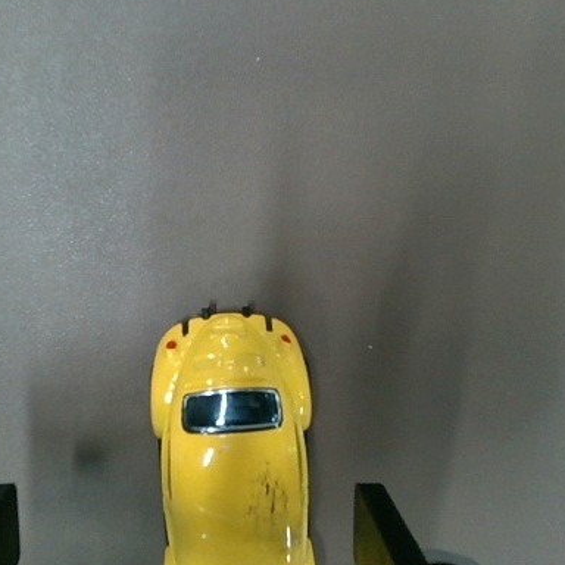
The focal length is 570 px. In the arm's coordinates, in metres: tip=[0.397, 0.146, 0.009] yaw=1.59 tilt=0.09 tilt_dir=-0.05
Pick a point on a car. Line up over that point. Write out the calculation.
Car: at (234, 484)
Going straight down, the gripper lands at: (188, 494)
Error right in the picture ~ 0.013 m
Error up in the picture ~ 0.015 m
Picture right, in the arm's axes = (cos(yaw), sin(yaw)) = (cos(1.59), sin(1.59)) = (-0.019, 1.000)
Picture up, in the arm's axes = (-sin(yaw), cos(yaw)) = (-1.000, -0.019)
Move = error right * picture right + error up * picture up = 0.013 * (-0.019, 1.000) + 0.015 * (-1.000, -0.019) = (-0.015, 0.013) m
New position = tip + move = (0.397, 0.146) + (-0.015, 0.013) = (0.382, 0.159) m
Distance to move = sqrt((-0.015)**2 + 0.013**2) = 0.01985 m
Lined up before the move (within 0.02 m)? 0.01985 < 0.02, so yes
